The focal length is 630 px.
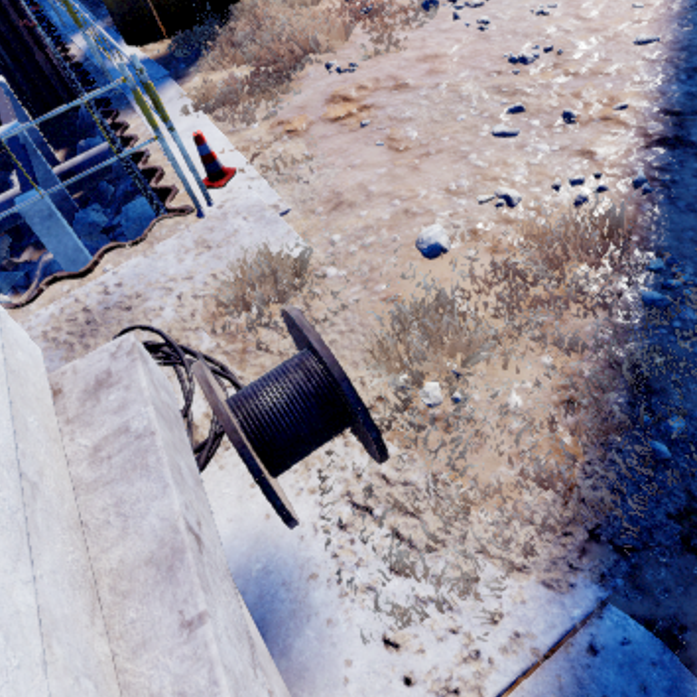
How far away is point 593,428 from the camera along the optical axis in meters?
3.02

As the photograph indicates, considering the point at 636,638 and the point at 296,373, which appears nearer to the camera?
the point at 636,638

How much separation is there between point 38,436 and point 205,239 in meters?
3.50

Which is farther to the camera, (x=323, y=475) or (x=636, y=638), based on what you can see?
(x=323, y=475)

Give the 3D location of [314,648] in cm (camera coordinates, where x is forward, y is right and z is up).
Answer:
(286, -14, -122)

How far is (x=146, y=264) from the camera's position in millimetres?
5036

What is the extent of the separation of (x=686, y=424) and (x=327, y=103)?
4.50 meters

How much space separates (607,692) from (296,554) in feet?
4.54

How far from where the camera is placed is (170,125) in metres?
4.77

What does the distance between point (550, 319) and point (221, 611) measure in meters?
2.51

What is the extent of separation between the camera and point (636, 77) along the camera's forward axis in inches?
192

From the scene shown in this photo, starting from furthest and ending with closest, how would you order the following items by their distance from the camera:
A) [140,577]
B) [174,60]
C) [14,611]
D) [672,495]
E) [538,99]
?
[174,60], [538,99], [672,495], [140,577], [14,611]

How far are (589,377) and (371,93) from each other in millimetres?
3945

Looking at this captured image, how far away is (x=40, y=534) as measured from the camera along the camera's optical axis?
56.6 inches

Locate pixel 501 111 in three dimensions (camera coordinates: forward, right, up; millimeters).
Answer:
(5110, 1309, 2037)

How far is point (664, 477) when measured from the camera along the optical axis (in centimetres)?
282

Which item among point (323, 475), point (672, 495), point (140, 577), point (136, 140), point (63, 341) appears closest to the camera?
point (140, 577)

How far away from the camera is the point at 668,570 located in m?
2.63

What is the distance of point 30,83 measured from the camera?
81.3ft

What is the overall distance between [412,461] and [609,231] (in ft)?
6.19

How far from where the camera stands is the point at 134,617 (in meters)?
1.50

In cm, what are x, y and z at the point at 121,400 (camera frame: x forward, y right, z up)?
(195, -68, -14)

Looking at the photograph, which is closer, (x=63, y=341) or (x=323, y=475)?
(x=323, y=475)
